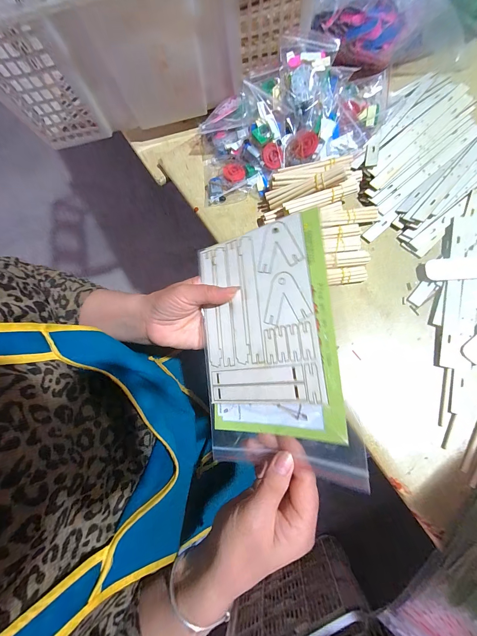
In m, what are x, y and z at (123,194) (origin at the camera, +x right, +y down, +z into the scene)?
(-0.573, -0.619, 1.279)

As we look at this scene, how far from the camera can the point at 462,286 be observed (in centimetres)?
31.2

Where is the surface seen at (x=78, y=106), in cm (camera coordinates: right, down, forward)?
(-22.9, -30.2, 36.5)

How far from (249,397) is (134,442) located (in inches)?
4.97

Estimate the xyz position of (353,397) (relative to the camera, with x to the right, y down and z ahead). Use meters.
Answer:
(0.135, 0.093, 0.301)

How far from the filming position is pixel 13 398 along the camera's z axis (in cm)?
18.0

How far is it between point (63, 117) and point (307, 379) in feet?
1.642

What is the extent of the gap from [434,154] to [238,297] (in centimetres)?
35.1

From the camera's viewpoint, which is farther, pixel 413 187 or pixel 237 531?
pixel 413 187

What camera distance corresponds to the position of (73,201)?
134.4 cm

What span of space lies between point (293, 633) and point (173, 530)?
64.9 centimetres

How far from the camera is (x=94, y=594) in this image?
18.4 cm

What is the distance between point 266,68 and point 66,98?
29.1 cm

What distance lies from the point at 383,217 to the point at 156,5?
370 mm

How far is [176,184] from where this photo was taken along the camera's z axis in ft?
1.346

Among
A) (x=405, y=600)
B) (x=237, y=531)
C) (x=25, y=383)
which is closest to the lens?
(x=25, y=383)

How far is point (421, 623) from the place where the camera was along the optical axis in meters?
0.229

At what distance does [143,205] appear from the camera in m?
1.304

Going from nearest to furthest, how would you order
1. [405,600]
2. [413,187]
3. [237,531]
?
[237,531]
[405,600]
[413,187]

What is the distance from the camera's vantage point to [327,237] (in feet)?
1.106

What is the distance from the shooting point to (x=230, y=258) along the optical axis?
292mm

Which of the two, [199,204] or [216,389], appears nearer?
[216,389]

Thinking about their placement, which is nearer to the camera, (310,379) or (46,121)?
(310,379)
